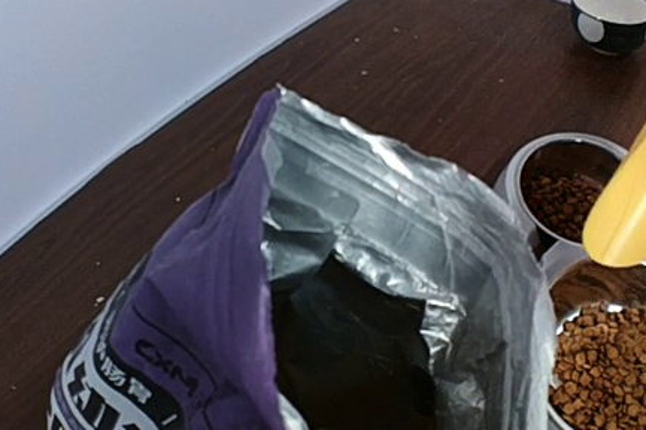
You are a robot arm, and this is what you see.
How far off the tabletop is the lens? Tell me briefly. The camera is at 36.0cm.
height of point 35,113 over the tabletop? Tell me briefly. Its height is 10.6cm.
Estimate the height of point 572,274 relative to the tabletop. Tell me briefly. Its height is 6.3cm.
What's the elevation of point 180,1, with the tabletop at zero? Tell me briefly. It's 12.5cm up.
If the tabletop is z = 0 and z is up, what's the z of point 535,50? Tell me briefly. It's 0.0cm up.
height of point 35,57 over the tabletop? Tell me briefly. It's 16.4cm up.
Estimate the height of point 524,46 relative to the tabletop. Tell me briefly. It's 0.0cm up.
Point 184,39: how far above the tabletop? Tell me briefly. Its height is 7.6cm.
